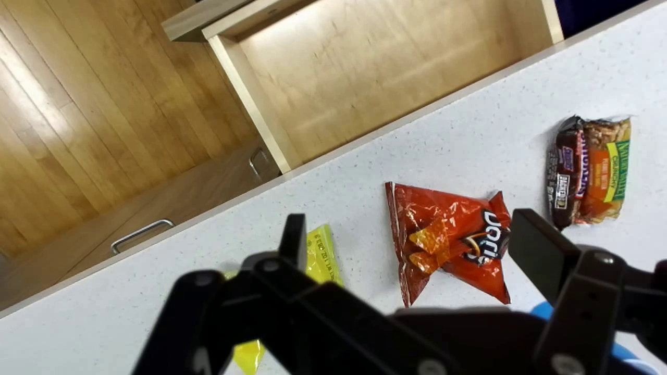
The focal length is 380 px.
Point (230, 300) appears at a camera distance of 4.3in.
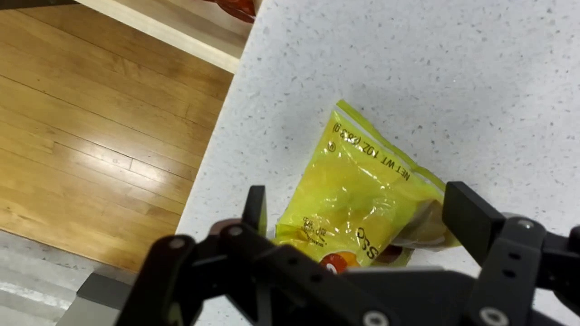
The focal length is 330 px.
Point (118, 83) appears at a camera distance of 47.7in.
